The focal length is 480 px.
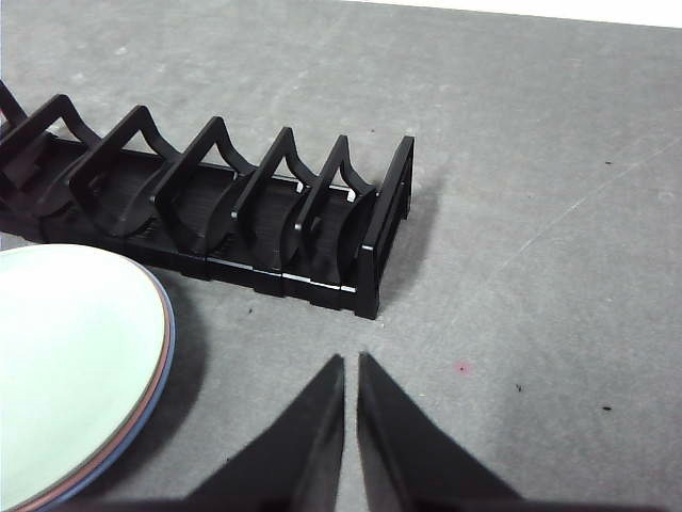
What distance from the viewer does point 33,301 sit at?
34.4 cm

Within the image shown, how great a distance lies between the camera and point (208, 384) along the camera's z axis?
0.323 meters

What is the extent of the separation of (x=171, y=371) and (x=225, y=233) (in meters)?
0.111

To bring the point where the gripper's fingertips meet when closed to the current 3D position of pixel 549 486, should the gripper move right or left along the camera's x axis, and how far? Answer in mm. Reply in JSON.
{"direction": "right", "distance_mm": 112}

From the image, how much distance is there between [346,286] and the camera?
344mm

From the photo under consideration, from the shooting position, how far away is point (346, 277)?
349 mm

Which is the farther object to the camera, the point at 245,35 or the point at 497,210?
the point at 245,35

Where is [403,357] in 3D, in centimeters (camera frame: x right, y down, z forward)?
(3.7, 7.1, 32.9)

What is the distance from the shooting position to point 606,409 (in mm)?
300

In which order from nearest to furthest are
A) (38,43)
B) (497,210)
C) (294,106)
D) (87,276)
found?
(87,276)
(497,210)
(294,106)
(38,43)

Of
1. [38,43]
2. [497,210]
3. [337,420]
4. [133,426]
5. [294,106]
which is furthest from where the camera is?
[38,43]

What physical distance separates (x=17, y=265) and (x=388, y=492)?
1.198 ft

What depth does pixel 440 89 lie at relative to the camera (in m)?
0.541

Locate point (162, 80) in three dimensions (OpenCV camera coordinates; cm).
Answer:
(-22.4, -20.8, 57.9)

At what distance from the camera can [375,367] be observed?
4.35 inches

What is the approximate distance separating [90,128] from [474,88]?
0.403m

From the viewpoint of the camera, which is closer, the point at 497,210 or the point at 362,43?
the point at 497,210

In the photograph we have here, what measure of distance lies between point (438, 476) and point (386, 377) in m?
0.037

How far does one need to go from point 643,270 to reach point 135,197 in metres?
0.409

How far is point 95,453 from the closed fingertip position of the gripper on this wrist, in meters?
0.206

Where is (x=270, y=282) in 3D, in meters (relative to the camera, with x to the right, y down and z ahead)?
(-0.059, 0.021, 0.358)

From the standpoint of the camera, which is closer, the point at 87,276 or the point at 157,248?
the point at 87,276

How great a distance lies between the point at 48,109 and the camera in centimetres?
42.3

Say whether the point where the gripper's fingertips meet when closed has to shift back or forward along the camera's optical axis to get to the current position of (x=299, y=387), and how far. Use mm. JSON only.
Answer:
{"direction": "forward", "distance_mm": 195}

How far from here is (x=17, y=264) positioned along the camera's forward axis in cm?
34.7

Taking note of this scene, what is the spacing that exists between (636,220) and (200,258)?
35.4 centimetres

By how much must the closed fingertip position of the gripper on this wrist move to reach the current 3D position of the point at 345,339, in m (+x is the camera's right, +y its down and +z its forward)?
(-0.004, 0.031, 0.218)
